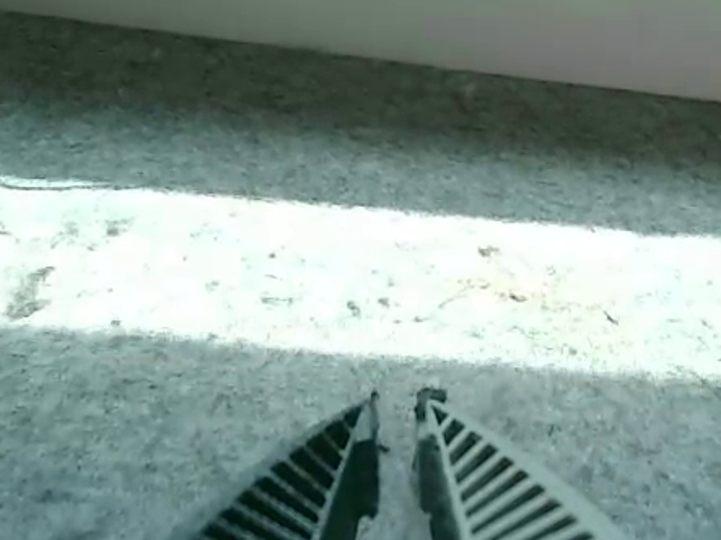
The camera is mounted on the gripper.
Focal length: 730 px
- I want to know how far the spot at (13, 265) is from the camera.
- about 28.6 centimetres
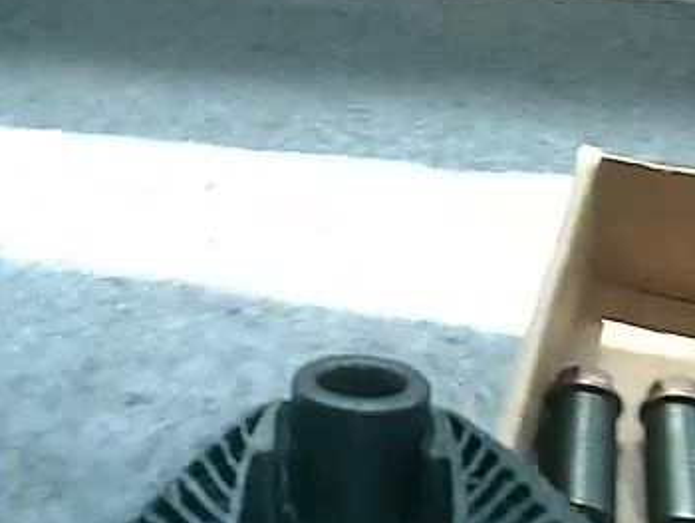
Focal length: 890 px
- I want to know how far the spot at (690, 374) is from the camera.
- about 25.5 centimetres
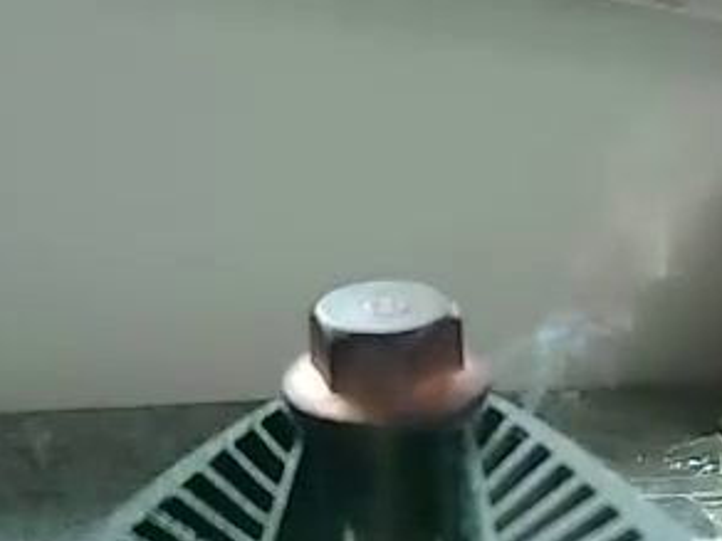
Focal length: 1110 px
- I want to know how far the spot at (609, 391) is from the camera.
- about 69.1 centimetres
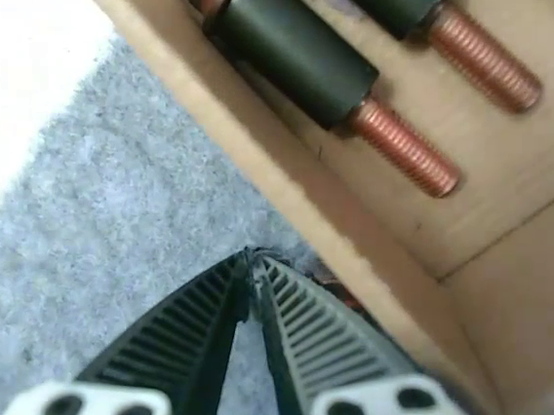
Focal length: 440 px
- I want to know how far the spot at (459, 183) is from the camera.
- about 11.3 centimetres
